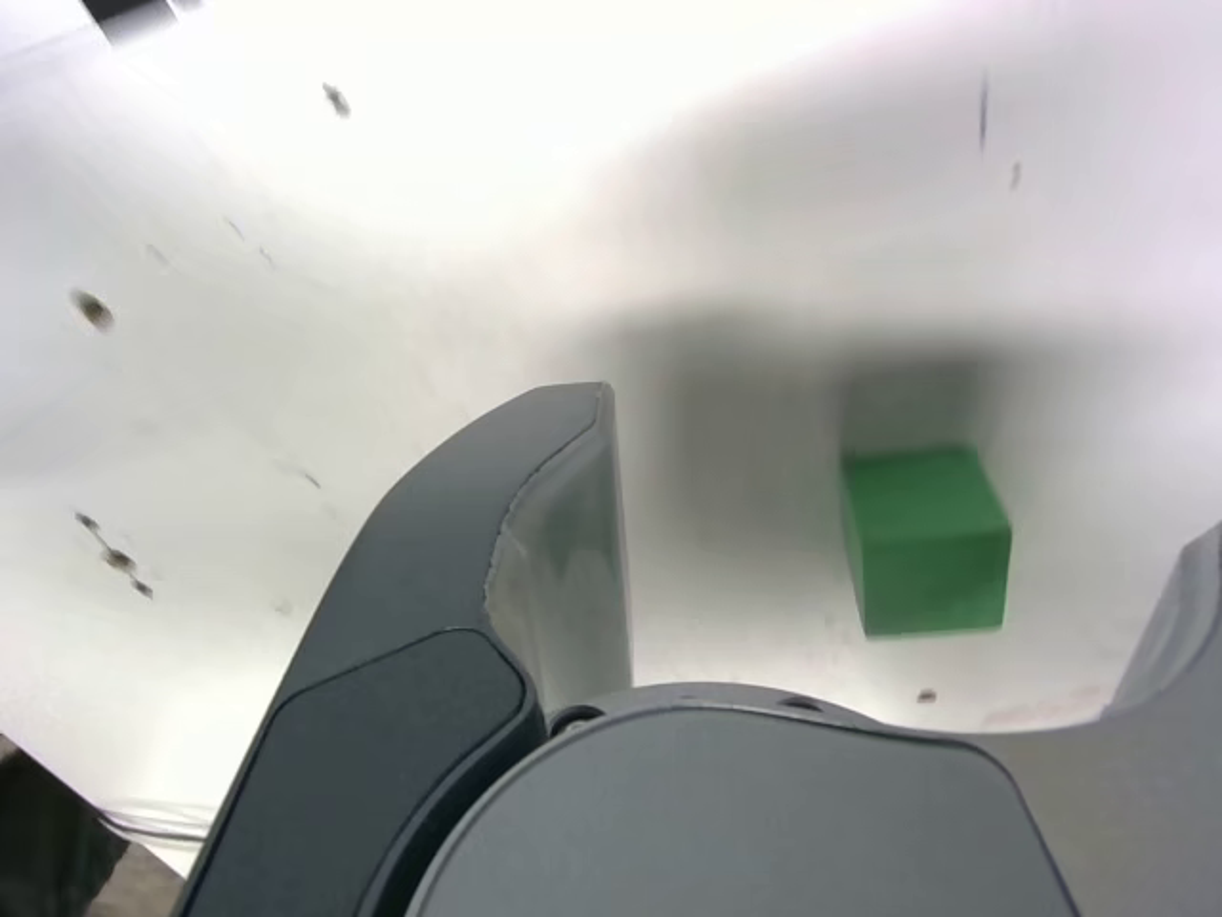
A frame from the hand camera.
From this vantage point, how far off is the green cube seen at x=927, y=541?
20.4 cm
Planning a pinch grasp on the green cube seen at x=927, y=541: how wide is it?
4.2 cm
